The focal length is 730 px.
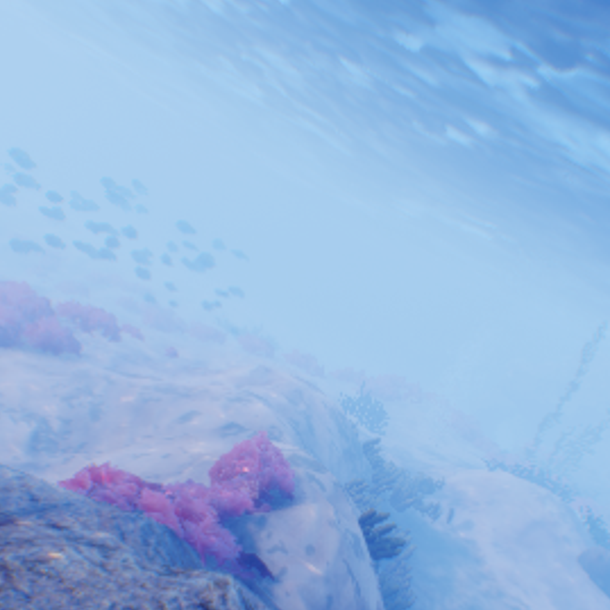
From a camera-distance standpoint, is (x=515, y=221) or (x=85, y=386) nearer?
(x=85, y=386)

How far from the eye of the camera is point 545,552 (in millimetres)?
20334

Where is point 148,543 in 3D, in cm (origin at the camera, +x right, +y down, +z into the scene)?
(-152, 232, 679)

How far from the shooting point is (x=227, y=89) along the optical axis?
48.1 metres

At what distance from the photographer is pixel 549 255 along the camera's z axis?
139 ft

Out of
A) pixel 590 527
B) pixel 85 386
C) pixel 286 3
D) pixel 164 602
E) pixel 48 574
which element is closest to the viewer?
pixel 164 602

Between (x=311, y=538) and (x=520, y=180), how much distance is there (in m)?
23.7

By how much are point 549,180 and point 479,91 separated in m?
6.33

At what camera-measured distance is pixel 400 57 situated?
24.1 m

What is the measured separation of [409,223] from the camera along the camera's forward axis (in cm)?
6462

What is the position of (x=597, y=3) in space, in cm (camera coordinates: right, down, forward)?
(546, -534, 1473)

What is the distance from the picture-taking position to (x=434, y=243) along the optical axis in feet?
229

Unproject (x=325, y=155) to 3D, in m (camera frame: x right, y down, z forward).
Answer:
(1.56, -9.41, 52.59)

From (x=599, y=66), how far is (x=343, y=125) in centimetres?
2288

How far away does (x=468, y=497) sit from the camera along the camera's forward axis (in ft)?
72.9

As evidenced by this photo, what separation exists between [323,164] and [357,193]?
7.28m

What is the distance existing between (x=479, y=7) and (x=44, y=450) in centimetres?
1328

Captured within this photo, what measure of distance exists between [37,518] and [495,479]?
65.8 feet

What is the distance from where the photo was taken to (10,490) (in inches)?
266

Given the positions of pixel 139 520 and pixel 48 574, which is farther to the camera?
pixel 139 520

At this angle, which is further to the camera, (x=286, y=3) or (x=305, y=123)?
(x=305, y=123)

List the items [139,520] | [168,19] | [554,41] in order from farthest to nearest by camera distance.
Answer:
[168,19]
[554,41]
[139,520]

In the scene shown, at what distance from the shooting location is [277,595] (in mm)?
8335
